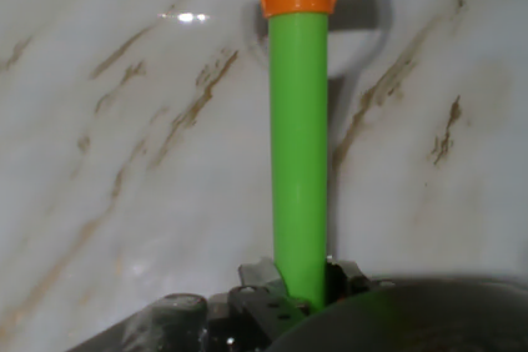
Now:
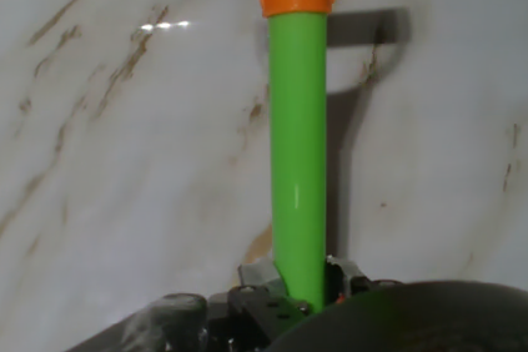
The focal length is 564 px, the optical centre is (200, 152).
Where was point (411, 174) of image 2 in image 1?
[474, 265]
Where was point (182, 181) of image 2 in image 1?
[240, 244]
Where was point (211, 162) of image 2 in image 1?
[271, 228]
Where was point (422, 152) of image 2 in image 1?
[488, 243]
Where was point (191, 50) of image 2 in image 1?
[258, 103]
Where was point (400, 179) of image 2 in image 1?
[462, 269]
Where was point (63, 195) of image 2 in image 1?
[117, 244]
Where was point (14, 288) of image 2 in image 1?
[64, 337]
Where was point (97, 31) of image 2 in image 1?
[163, 70]
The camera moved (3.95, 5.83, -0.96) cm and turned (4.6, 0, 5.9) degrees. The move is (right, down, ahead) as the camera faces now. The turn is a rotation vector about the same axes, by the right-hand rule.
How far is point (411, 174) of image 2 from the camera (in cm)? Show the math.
Same point in image 1: (474, 265)
Lens distortion: small
Corrected for the turn = (474, 265) rotated by (-4.6, 0, -5.9) degrees = (492, 283)
Parallax in y = 283 - 174 = 109 px
Pixels from centre = 283 - 152 = 131 px
Depth = (focal length * move down - pixels from centre * move ahead) / parallax = (564 * 5.83 - 131 * (-0.96)) / 109 = (3288.12 - (-125.76)) / 109 = 3413.88 / 109 = 31.3 cm
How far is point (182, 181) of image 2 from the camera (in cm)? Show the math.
Same point in image 1: (240, 244)
Lens distortion: small
Corrected for the turn = (240, 244) rotated by (-4.6, 0, -5.9) degrees = (252, 286)
Parallax in y = 286 - 181 = 105 px
Pixels from centre = 286 - 152 = 134 px
Depth = (focal length * move down - pixels from centre * move ahead) / parallax = (564 * 5.83 - 134 * (-0.96)) / 105 = (3288.12 - (-128.64)) / 105 = 3416.76 / 105 = 32.5 cm
